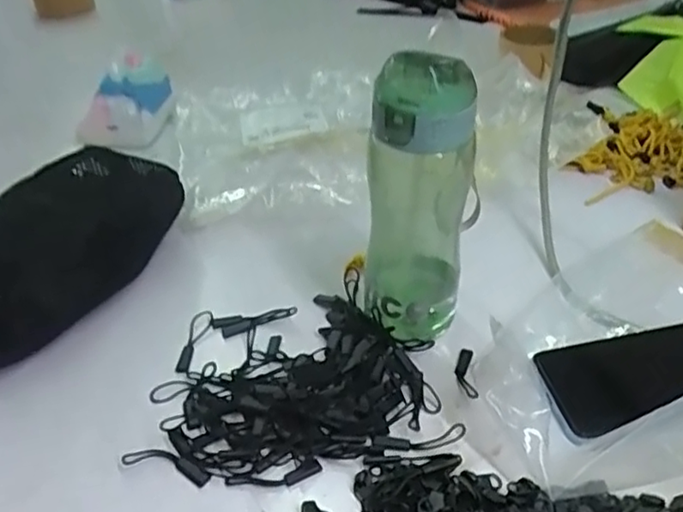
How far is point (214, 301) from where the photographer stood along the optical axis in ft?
1.955

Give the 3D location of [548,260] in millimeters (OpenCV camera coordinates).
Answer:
(177, 4, 547)

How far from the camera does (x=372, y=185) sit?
447 mm

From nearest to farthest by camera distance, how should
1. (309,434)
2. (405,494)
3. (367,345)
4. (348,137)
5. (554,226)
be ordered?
1. (405,494)
2. (309,434)
3. (367,345)
4. (554,226)
5. (348,137)

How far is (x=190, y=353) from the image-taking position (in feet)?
1.583

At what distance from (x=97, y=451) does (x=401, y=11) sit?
0.914 metres

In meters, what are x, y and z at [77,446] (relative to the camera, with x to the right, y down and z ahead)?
(-0.172, 0.124, 0.417)

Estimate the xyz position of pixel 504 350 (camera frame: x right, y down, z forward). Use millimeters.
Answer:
(101, 59, 397)

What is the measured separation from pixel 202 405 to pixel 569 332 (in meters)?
0.282

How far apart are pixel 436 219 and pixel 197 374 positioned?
0.695 ft

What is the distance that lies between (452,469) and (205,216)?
0.325 metres

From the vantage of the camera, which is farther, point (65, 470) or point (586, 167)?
point (586, 167)

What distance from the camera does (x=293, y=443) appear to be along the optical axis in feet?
1.348

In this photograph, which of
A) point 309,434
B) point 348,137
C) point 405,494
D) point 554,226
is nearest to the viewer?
point 405,494

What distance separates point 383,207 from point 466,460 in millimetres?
181

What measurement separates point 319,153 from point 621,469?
427 millimetres

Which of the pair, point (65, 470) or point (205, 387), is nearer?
point (65, 470)

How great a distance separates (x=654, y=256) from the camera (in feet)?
1.751

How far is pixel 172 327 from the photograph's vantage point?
49.1cm

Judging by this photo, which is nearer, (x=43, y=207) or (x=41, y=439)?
(x=41, y=439)

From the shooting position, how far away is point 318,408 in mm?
429

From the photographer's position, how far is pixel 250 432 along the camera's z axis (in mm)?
415

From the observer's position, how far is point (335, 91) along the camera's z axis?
2.629ft
